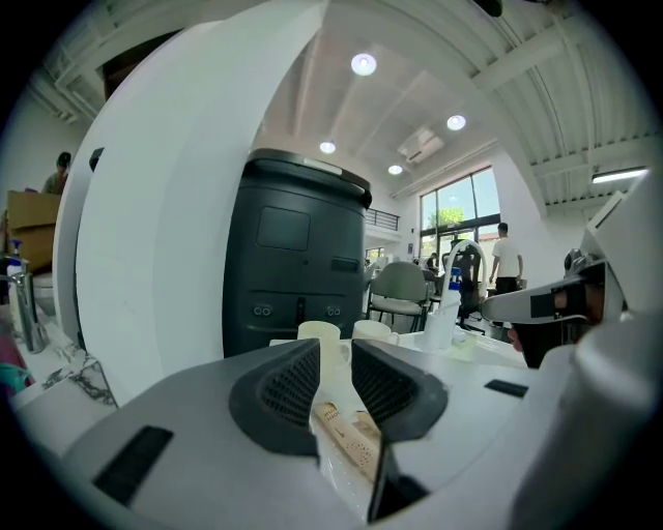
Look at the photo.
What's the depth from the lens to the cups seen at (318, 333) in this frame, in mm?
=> 309 mm
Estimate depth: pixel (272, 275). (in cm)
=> 44.4 cm
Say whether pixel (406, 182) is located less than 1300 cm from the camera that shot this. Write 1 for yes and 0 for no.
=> 1
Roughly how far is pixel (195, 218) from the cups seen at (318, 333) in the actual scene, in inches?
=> 12.2 in
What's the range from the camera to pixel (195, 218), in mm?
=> 196 mm
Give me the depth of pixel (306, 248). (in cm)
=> 48.1 cm
